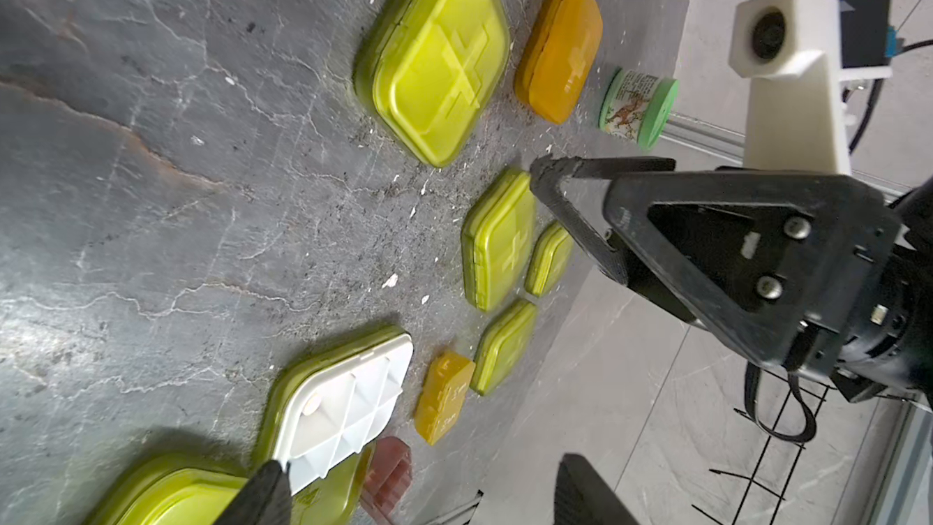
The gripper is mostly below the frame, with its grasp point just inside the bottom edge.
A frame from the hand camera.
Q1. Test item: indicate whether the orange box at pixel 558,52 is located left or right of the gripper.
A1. right

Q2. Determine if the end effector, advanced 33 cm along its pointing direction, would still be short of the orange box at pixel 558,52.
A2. no

